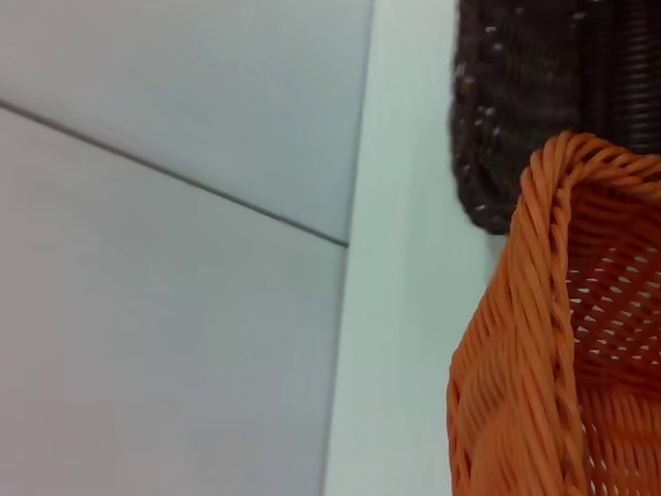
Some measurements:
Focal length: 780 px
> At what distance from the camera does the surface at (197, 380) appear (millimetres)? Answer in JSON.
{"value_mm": 499}
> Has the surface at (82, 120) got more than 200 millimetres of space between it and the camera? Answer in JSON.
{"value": true}
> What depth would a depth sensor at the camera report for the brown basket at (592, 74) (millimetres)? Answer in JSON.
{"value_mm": 486}
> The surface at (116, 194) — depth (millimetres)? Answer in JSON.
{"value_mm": 464}
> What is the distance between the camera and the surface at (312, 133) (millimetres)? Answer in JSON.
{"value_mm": 594}
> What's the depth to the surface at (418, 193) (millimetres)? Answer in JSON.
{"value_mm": 583}
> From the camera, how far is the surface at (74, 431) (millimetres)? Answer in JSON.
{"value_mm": 433}
